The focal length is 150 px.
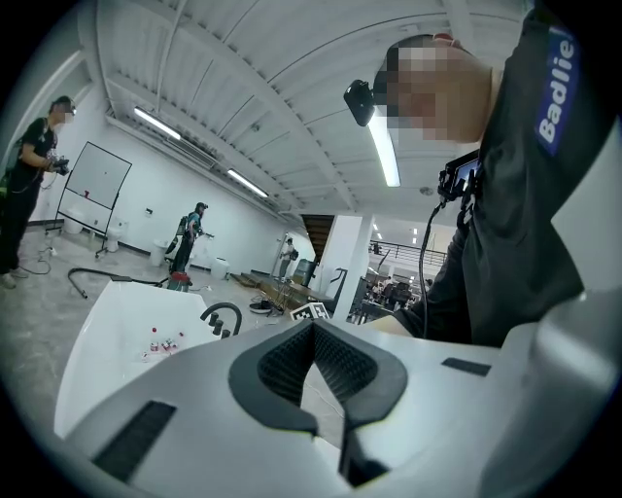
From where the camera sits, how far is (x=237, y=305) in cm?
255.2

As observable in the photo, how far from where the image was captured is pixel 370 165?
208.3 centimetres

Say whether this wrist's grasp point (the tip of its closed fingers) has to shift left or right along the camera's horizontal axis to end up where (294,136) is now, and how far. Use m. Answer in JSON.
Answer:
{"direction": "left", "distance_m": 0.238}

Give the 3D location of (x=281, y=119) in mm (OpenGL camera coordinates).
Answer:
(-380, 1627, -1475)

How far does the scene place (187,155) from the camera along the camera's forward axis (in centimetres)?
254.8

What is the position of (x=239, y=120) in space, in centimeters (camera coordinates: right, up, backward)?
(-116.6, 207.7, -178.1)

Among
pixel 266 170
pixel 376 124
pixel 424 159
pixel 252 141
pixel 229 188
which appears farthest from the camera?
pixel 229 188

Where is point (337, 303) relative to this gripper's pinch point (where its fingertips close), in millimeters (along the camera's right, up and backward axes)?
(547, -1137, -2859)

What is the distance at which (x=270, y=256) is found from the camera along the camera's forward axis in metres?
5.744

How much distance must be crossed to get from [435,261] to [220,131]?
28.033ft

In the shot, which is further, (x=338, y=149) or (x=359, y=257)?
(x=359, y=257)

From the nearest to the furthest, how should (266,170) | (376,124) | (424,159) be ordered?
1. (376,124)
2. (424,159)
3. (266,170)

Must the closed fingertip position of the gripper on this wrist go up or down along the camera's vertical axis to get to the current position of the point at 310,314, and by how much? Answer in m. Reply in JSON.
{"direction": "down", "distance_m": 0.121}

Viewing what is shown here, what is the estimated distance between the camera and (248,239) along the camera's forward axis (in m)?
4.896

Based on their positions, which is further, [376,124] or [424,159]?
[424,159]

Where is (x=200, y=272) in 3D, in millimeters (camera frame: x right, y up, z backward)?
(-3087, -693, -3487)

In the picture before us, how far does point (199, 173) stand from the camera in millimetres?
3269

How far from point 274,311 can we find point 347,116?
358.5 centimetres

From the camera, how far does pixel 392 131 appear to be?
1370mm

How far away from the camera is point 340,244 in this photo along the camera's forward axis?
376.5 centimetres

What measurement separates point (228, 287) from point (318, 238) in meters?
3.125

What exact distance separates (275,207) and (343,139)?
3.672 meters

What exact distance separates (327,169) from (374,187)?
1.004 metres

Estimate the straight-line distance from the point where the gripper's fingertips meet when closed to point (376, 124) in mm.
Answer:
1724

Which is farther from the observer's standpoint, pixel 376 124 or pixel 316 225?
pixel 316 225

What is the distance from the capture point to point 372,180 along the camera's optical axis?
241.1 cm

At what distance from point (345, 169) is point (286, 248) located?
12.751 ft
